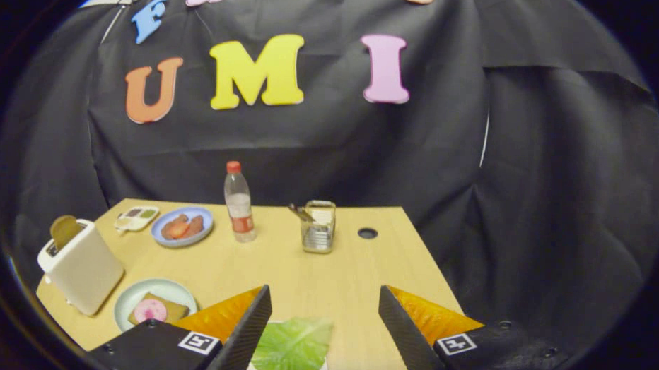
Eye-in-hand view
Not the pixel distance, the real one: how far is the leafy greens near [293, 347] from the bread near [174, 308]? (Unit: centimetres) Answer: about 23 cm
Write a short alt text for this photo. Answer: A two-jawed gripper hovers over a wooden table set with food, a toaster and a bottle in front of a black curtain.
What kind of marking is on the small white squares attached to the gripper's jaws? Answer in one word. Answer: Fiducial
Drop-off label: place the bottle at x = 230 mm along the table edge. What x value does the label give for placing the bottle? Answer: 230 mm
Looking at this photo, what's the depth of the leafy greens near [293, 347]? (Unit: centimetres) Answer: about 26 cm
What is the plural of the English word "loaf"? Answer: The plural of "loaf" is "loaves".
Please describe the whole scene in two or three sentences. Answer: A light wooden table holds a white toaster, plates of food, a clear bottle with a red cap, and a glass container with something sticking out of it. Behind it hangs a black cloth decorated with large colourful letters. Two dark gripper jaws with orange inner surfaces reach in from the bottom edge, with a green leaf between them.
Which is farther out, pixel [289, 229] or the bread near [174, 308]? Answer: pixel [289, 229]
